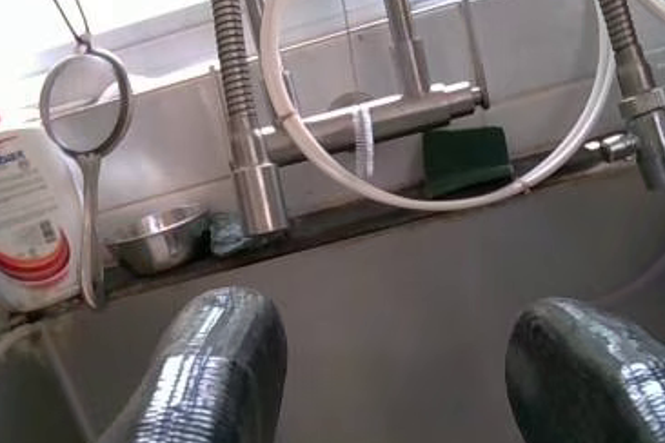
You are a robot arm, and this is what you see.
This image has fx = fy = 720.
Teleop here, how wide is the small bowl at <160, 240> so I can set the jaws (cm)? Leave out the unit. 6.8
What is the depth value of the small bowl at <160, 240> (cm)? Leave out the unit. 51.3
